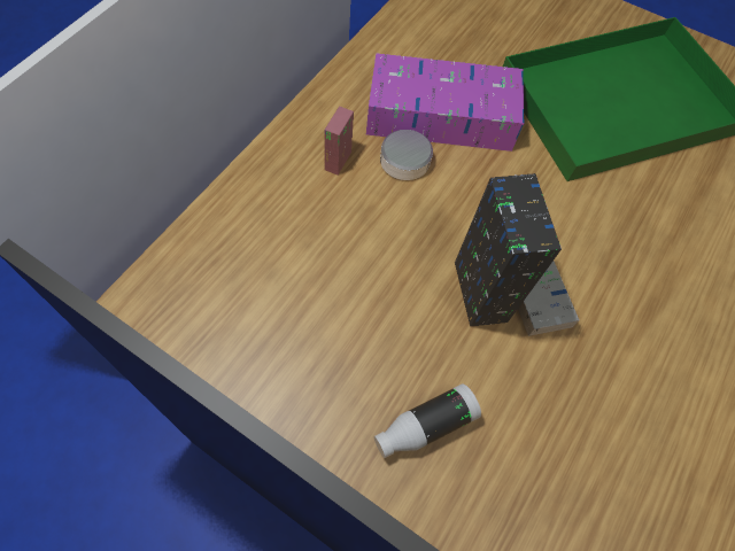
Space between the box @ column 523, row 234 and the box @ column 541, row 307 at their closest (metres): 0.016 m
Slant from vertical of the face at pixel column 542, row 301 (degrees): 90°
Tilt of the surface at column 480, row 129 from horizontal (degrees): 90°
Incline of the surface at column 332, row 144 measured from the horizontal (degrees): 90°
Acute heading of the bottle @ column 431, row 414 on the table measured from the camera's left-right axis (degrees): 28°
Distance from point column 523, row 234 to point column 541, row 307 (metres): 0.206 m
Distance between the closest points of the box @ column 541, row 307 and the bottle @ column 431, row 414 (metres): 0.136 m
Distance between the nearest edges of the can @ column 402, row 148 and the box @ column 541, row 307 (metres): 0.215 m
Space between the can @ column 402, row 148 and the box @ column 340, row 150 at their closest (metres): 0.049 m
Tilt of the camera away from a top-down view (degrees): 27°
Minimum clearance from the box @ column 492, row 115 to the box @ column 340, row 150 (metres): 0.047 m
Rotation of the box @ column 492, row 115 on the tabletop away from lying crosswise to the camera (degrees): 6°
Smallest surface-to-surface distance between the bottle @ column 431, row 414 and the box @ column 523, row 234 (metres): 0.098 m
